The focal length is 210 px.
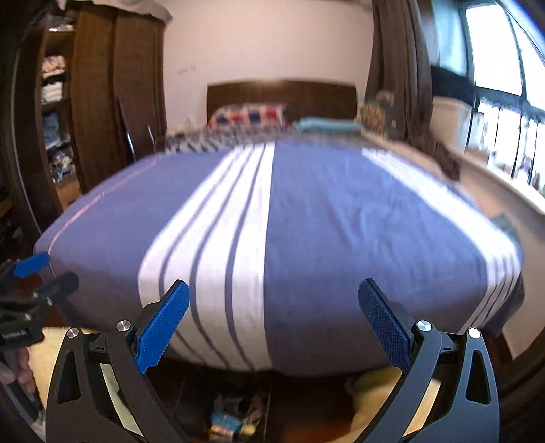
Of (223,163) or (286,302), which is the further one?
(223,163)

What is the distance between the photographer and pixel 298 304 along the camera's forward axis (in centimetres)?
25.7

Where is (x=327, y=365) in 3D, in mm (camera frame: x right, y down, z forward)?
(94, 241, 290)

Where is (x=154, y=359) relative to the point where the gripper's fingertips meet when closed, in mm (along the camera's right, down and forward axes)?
(-52, 21, -64)

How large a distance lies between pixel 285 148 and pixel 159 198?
25.51 inches

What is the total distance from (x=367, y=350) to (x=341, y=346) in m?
0.049

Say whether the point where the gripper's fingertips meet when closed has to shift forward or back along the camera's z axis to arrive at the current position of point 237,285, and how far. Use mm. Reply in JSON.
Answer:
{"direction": "forward", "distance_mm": 140}

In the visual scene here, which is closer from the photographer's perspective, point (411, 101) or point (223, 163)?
point (223, 163)

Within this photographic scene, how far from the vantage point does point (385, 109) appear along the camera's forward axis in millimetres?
1364

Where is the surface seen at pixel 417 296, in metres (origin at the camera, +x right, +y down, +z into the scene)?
(0.216, 0.108, 0.245)

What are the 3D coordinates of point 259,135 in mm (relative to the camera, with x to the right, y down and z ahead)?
(-88, -613, 1361)

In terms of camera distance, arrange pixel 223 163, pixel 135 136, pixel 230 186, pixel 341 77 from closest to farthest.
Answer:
pixel 230 186 → pixel 223 163 → pixel 135 136 → pixel 341 77

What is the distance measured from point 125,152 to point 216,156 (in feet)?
3.957

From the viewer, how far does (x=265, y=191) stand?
1.641ft

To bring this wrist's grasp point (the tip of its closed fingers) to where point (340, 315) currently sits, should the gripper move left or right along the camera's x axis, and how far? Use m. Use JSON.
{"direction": "right", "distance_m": 0.089}

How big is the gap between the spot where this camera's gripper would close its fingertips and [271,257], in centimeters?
16.8

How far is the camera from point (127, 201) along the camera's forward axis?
503 millimetres

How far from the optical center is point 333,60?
155.2 cm

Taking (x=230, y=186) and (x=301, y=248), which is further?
(x=230, y=186)

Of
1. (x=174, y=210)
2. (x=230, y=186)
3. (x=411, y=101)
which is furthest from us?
(x=411, y=101)

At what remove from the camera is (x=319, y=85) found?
1.670 m

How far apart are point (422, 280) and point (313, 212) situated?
23.6 cm

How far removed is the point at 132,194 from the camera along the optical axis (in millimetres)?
545

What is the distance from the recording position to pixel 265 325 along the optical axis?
10.23 inches

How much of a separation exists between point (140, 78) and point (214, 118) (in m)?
0.978

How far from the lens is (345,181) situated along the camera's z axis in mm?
584

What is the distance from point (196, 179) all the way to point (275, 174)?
24.5cm
